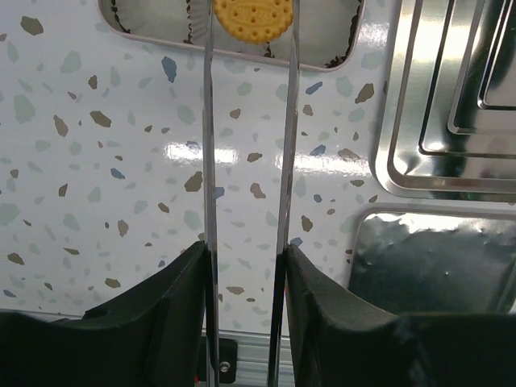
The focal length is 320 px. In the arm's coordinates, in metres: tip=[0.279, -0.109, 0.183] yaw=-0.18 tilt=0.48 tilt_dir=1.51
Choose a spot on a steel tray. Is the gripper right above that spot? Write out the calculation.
Steel tray: at (420, 165)
Where the gripper would land: (263, 158)
Gap right in the picture ≈ 0.152 m
Gap up in the picture ≈ -0.004 m
Picture right, in the arm's axes = (cos(yaw), sin(yaw)) = (cos(-0.18), sin(-0.18)) = (0.984, -0.179)
Picture up, in the arm's axes = (-sin(yaw), cos(yaw)) = (0.179, 0.984)
Move = gap right × picture right + gap up × picture up = 0.152 × (0.984, -0.179) + (-0.004) × (0.179, 0.984) = (0.149, -0.031) m
Goal = tip + move = (0.279, -0.109) + (0.149, -0.031) = (0.428, -0.140) m
Length of the move = √(0.149² + (-0.031)²) = 0.152 m
Lined up (within 0.02 m)? 0.152 ≥ 0.02, so no
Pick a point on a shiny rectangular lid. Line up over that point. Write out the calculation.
Shiny rectangular lid: at (435, 258)
Where the gripper would land: (263, 158)
Gap right in the picture ≈ 0.188 m
Gap up in the picture ≈ -0.108 m
Picture right, in the arm's axes = (cos(yaw), sin(yaw)) = (cos(-0.18), sin(-0.18)) = (0.984, -0.179)
Picture up, in the arm's axes = (-sin(yaw), cos(yaw)) = (0.179, 0.984)
Move = gap right × picture right + gap up × picture up = 0.188 × (0.984, -0.179) + (-0.108) × (0.179, 0.984) = (0.166, -0.140) m
Goal = tip + move = (0.279, -0.109) + (0.166, -0.140) = (0.445, -0.249) m
Length of the move = √(0.166² + (-0.140)²) = 0.217 m
Lined up to begin with (within 0.02 m)? 0.217 ≥ 0.02, so no
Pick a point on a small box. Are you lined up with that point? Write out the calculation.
Small box: at (153, 34)
Where the gripper would land: (263, 158)
Gap right in the picture ≈ -0.090 m
Gap up in the picture ≈ 0.108 m
Picture right, in the arm's axes = (cos(yaw), sin(yaw)) = (cos(-0.18), sin(-0.18)) = (0.984, -0.179)
Picture up, in the arm's axes = (-sin(yaw), cos(yaw)) = (0.179, 0.984)
Move = gap right × picture right + gap up × picture up = -0.090 × (0.984, -0.179) + 0.108 × (0.179, 0.984) = (-0.069, 0.122) m
Goal = tip + move = (0.279, -0.109) + (-0.069, 0.122) = (0.210, 0.013) m
Length of the move = √((-0.069)² + 0.122²) = 0.140 m
Lined up (within 0.02 m)? 0.140 ≥ 0.02, so no
